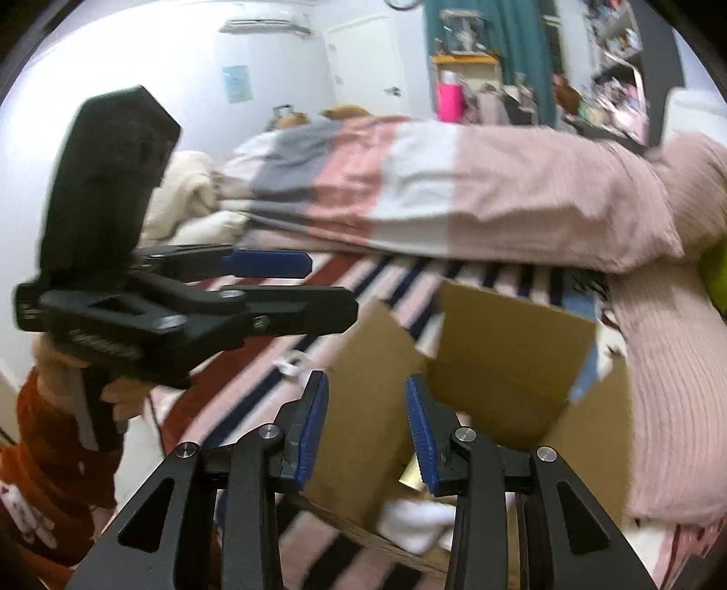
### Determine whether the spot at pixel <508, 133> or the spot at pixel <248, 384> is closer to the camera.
the spot at pixel <248, 384>

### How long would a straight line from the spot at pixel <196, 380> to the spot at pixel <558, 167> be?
0.710 m

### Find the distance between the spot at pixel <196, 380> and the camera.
0.384 m

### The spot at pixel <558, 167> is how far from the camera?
0.354 m

